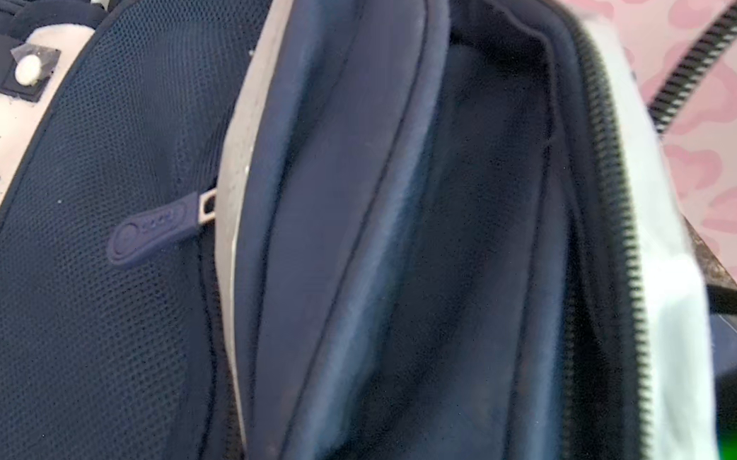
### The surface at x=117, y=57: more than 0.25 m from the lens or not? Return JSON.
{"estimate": false}

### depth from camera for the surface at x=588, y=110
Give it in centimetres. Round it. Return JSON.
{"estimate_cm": 9}

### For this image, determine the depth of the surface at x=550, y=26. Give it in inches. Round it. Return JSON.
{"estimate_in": 4}

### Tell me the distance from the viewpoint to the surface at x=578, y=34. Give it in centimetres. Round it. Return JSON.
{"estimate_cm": 10}

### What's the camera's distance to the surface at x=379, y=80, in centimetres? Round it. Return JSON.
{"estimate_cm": 10}

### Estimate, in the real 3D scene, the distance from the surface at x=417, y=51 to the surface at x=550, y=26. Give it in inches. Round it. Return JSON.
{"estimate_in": 1}

